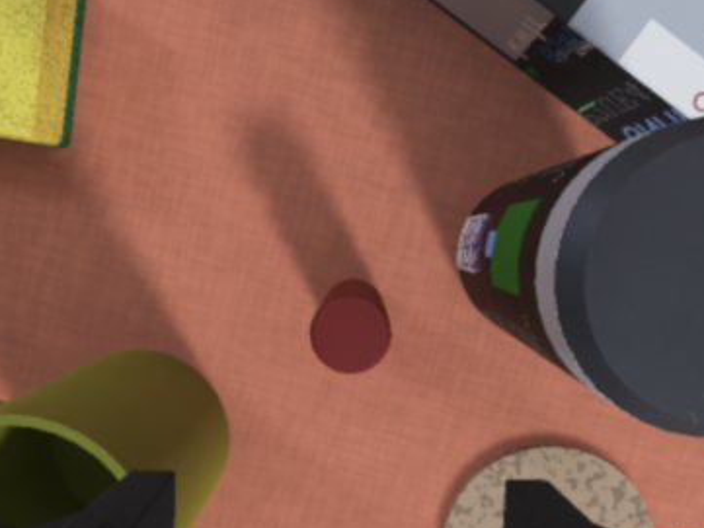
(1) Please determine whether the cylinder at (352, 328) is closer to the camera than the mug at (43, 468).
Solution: yes
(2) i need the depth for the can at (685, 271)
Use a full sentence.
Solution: The camera depth at the can at (685, 271) is 10.3 centimetres.
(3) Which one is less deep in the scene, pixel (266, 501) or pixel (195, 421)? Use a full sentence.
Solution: Measured from the camera, the closer of pixel (266, 501) and pixel (195, 421) is pixel (195, 421).
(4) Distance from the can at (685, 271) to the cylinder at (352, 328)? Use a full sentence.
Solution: The actual distance between the cylinder at (352, 328) and the can at (685, 271) is close to 9.5 centimetres.
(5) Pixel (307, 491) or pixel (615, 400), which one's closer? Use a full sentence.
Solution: Out of pixel (615, 400) and pixel (307, 491), closest to the camera is pixel (615, 400).
